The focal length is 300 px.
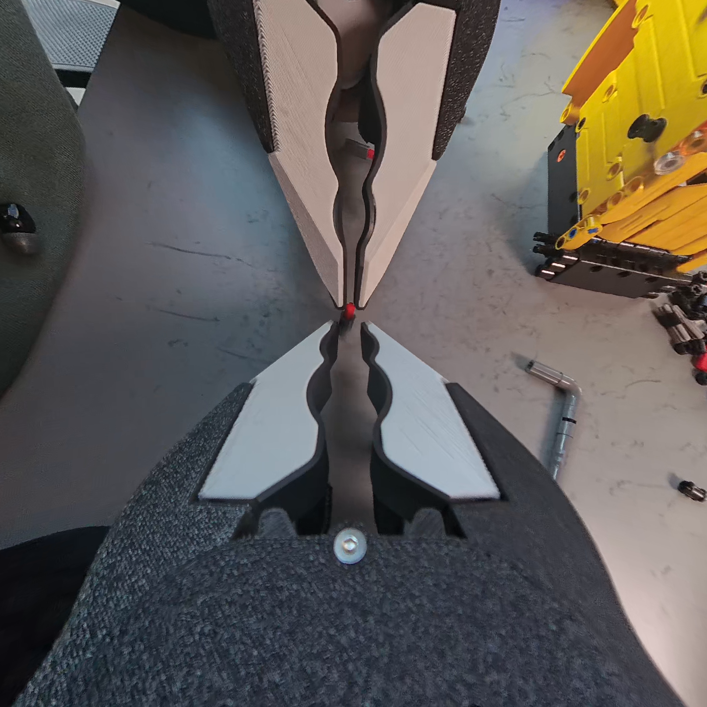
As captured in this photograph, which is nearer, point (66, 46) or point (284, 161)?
point (284, 161)

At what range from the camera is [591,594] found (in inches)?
1.93

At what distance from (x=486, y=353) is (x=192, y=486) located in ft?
0.498

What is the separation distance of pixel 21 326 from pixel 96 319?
32mm

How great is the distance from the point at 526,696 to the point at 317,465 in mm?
48

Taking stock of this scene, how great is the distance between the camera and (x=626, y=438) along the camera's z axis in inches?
6.30

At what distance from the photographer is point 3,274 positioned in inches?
5.46

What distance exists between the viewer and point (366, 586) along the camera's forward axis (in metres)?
0.047

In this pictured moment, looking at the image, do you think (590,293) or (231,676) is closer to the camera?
(231,676)

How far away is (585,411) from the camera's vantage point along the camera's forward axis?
0.162m

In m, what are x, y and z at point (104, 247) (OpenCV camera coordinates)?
(-0.135, -0.057, 0.161)

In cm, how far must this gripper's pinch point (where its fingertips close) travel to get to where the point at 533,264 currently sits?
12.2

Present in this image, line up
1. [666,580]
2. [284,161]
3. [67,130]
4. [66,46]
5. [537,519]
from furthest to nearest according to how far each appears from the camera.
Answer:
[66,46]
[67,130]
[666,580]
[284,161]
[537,519]

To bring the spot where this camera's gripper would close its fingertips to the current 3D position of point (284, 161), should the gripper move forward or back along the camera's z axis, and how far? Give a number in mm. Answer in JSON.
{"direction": "back", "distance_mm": 46}

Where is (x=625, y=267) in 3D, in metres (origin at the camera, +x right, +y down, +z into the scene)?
(0.145, -0.046, 0.159)

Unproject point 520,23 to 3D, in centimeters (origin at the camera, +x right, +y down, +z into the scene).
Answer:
(13.4, -26.5, 23.8)

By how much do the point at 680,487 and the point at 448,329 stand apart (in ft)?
0.469

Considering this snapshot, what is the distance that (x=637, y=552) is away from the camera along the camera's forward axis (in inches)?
5.74

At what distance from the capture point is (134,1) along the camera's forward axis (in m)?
0.199

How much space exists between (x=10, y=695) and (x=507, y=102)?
0.387 metres

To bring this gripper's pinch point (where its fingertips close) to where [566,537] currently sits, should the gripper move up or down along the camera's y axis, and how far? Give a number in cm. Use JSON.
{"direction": "down", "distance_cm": 5.0}

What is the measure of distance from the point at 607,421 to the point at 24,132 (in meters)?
0.333

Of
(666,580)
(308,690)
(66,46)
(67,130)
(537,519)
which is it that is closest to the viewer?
(308,690)

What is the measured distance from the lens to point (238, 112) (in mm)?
192

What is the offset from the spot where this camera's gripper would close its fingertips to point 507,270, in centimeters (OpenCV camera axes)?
(9.3, -3.6, 2.8)

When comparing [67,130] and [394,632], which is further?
[67,130]

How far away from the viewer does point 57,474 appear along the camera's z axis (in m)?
0.132
